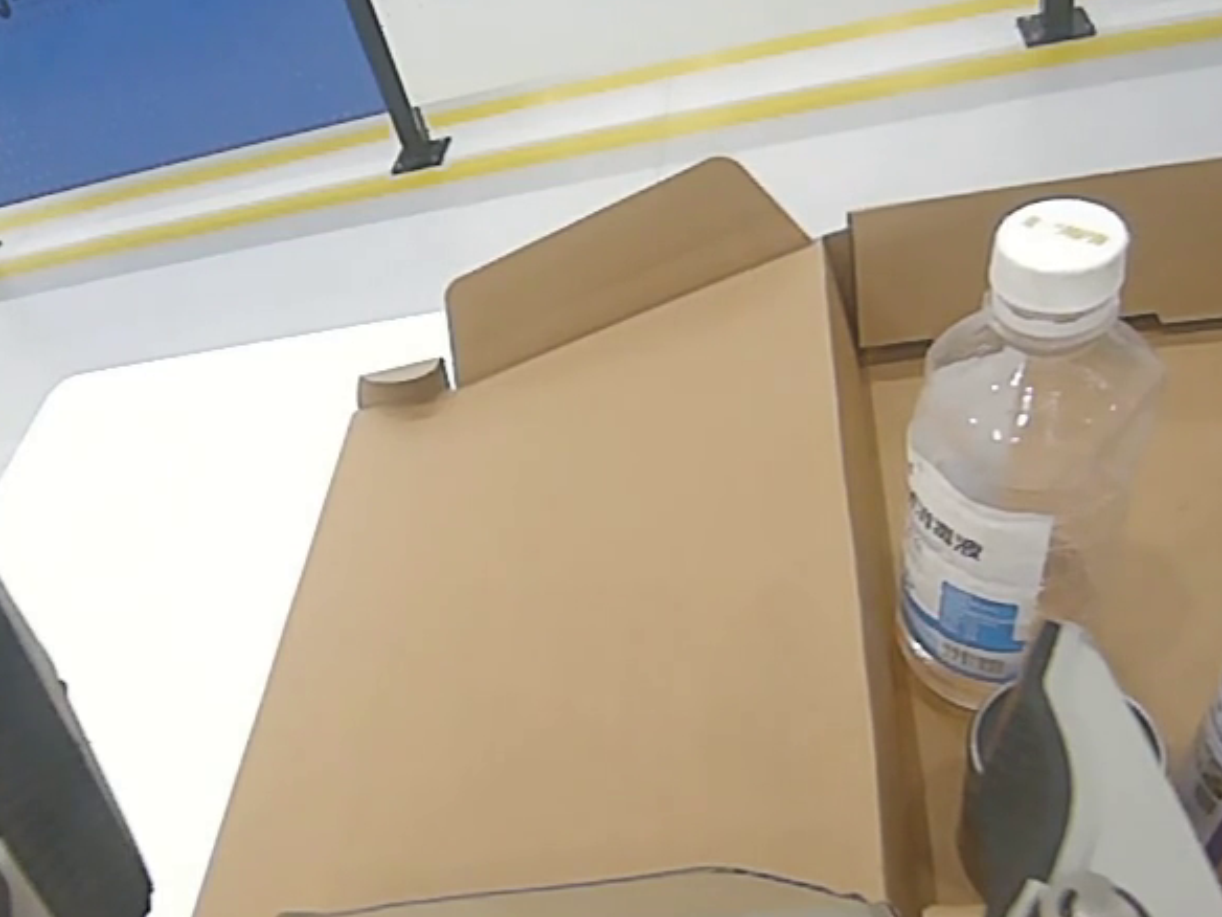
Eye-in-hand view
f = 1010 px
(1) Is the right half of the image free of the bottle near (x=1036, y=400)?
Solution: no
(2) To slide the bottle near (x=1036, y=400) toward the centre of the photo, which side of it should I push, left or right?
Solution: right
